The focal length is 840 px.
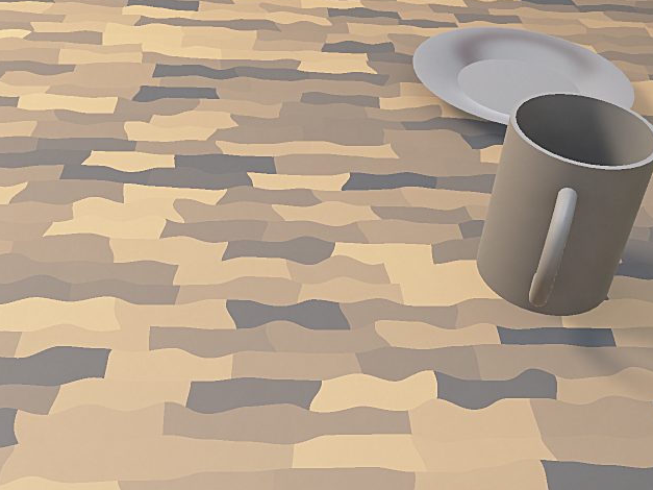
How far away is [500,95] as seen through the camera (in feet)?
2.25

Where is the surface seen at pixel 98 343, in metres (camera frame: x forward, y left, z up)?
(0.442, 0.119, -0.051)

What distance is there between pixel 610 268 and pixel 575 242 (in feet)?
0.13

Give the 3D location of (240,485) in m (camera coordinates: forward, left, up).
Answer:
(0.381, 0.039, -0.108)

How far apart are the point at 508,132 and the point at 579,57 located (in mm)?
320

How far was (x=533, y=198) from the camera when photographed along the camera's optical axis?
0.45 m

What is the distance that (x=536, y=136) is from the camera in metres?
0.50

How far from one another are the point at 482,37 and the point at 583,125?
0.28 m

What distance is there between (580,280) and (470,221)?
10.2 centimetres

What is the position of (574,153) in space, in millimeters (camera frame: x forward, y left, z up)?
(507, -150, 55)

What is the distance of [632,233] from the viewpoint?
556 millimetres

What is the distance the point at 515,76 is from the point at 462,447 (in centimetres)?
40.4

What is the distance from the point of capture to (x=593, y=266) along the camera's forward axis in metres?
0.47

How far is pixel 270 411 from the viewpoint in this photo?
415mm

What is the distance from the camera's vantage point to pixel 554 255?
1.372 feet

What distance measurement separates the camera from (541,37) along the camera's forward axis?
757 mm

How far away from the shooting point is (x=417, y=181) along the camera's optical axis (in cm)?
58.4
